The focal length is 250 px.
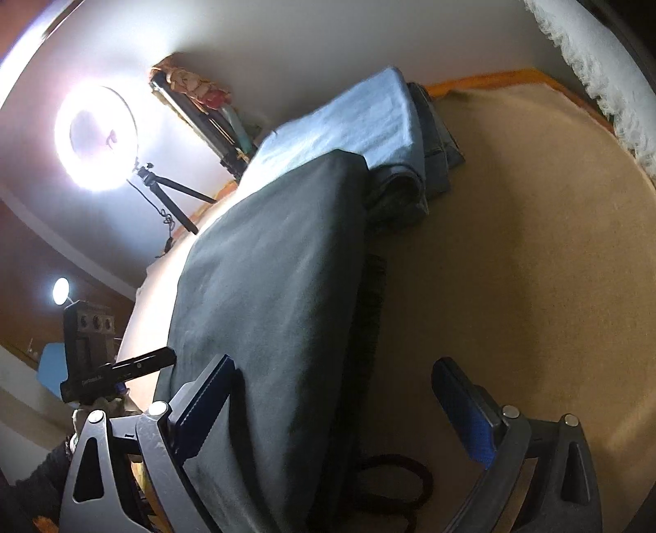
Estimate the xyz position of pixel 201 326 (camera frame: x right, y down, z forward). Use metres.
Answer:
(-0.087, 0.029, 0.158)

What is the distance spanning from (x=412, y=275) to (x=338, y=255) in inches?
2.39

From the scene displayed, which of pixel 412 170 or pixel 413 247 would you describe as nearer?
pixel 412 170

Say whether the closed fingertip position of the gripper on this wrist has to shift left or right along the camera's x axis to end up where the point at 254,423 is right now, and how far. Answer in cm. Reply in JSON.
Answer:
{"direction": "left", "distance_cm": 3.2}

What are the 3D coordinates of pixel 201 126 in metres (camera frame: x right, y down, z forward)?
(-0.214, -0.263, 0.329)

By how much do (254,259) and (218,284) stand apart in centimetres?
4.1

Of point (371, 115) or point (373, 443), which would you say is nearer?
point (373, 443)

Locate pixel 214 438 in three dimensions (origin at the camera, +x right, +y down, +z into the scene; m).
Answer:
(-0.057, 0.076, 0.101)

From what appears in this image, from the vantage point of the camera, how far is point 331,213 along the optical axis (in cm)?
11.6

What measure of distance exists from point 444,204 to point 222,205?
0.427 m

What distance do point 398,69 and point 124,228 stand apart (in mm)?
1058

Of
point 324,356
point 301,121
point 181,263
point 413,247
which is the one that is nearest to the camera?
point 324,356

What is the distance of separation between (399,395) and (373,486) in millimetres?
51

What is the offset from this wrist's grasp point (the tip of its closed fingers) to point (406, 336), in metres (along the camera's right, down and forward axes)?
(0.040, -0.009, 0.002)

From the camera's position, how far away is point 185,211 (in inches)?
24.72

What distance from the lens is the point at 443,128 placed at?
0.170m

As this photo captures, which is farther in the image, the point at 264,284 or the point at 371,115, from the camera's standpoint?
the point at 371,115

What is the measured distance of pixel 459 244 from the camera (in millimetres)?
138

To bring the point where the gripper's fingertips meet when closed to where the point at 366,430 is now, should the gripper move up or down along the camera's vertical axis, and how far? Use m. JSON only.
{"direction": "down", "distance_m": 0.039}

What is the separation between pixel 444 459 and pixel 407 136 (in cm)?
17.6

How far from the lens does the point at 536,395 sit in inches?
3.03

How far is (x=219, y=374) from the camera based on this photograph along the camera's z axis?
0.101 metres

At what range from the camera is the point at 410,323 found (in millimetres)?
134

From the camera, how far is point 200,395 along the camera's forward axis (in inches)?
3.30

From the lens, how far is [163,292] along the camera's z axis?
459 millimetres

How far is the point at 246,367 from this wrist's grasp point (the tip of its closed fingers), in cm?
4.4

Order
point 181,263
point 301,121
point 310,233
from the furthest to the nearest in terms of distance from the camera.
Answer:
point 181,263, point 301,121, point 310,233
